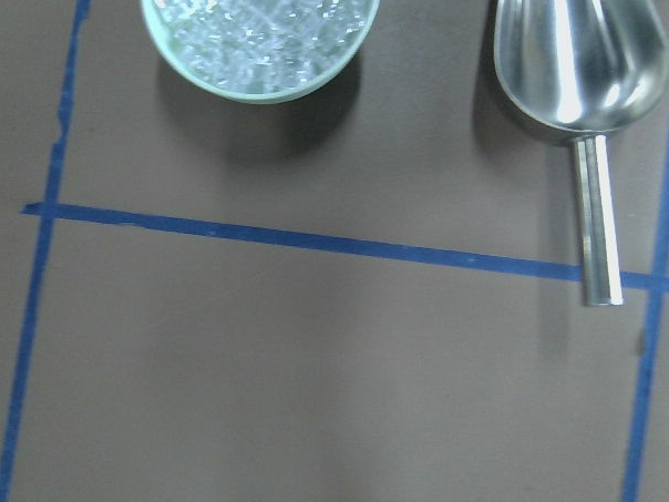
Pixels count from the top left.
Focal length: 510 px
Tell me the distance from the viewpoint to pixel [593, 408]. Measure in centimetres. I'd say 33cm.
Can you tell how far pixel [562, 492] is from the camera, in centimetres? Somewhere near 33cm.
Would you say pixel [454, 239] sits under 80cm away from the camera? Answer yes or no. Yes.
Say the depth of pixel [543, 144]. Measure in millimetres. Maybe 336mm.
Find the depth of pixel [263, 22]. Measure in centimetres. Looks like 32cm.
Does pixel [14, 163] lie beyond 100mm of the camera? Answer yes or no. Yes.
